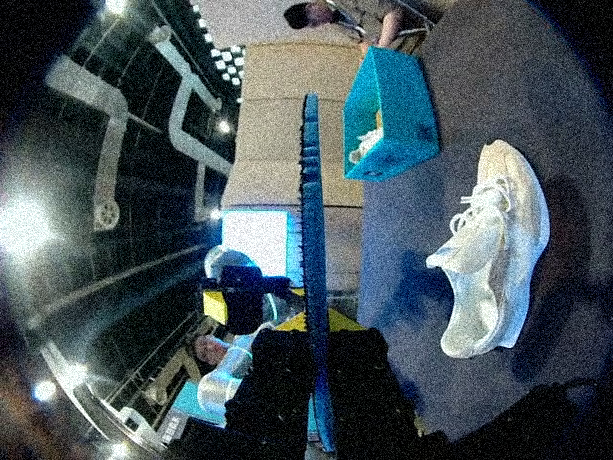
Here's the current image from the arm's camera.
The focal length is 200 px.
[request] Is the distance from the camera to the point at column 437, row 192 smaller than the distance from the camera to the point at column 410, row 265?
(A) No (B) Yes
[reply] (B) Yes
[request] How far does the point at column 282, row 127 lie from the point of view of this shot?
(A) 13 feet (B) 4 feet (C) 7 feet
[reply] (C) 7 feet
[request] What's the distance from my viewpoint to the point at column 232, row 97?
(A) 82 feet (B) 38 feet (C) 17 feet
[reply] (C) 17 feet
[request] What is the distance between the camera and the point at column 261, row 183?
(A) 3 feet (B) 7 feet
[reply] (B) 7 feet
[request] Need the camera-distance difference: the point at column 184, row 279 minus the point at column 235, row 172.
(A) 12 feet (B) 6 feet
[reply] (A) 12 feet
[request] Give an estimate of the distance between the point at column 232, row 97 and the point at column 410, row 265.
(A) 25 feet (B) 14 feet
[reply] (A) 25 feet
